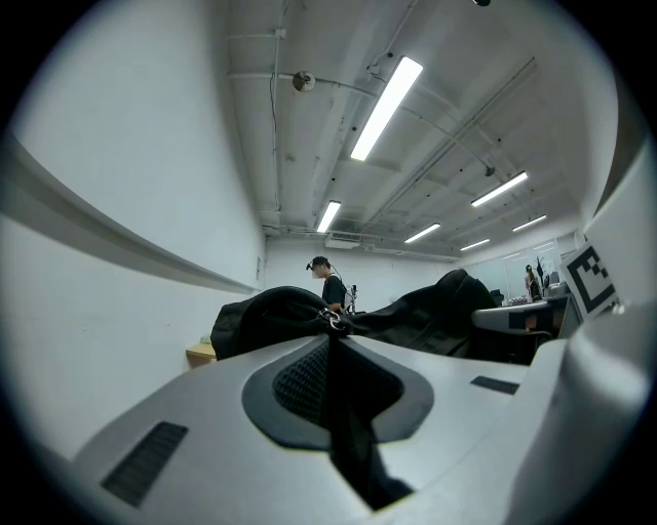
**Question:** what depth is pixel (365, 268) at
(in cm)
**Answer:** Roughly 469.3 cm.

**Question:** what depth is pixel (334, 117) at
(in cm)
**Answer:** Roughly 150.1 cm.

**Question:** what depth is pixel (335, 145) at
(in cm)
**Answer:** Roughly 183.4 cm.

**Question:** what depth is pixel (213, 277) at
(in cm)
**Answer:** Roughly 152.6 cm.

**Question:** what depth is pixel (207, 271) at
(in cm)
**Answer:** Roughly 128.0 cm.

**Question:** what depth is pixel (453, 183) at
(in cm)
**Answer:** Roughly 269.0 cm.

